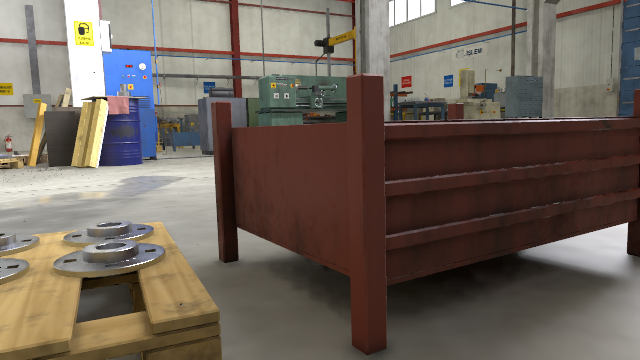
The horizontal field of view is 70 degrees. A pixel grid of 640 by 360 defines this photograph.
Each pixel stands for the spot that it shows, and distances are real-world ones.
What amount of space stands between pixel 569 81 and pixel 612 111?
1.383 metres

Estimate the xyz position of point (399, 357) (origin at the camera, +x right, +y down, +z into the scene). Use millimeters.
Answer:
(142, 316, 821)

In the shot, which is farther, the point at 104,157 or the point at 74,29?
the point at 74,29

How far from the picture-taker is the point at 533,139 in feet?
3.534

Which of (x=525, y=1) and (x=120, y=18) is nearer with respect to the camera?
(x=525, y=1)

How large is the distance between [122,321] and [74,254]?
1.208ft

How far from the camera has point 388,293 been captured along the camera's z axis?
113.8cm

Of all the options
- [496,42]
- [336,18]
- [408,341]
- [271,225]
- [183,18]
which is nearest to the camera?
[408,341]

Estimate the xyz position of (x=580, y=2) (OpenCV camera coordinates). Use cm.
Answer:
(654.5, -446.0, 1157.0)

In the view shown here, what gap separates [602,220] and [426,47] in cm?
1611.2

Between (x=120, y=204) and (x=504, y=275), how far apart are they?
7.280ft

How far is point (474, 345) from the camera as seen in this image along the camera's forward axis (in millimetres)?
858

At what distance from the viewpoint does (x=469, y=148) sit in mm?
962

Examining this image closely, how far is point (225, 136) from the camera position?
4.601 feet

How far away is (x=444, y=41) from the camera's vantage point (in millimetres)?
15711

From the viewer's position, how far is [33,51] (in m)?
13.453

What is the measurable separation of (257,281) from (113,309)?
1.183ft

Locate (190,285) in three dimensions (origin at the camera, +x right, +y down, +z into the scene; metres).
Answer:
(-0.231, 0.188, 0.820)

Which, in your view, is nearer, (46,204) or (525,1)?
(46,204)

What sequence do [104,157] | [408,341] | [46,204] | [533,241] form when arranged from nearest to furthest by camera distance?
[408,341] → [533,241] → [46,204] → [104,157]

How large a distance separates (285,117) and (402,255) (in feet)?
21.687

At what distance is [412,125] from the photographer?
2.810ft

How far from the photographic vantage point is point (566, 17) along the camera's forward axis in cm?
1191.5
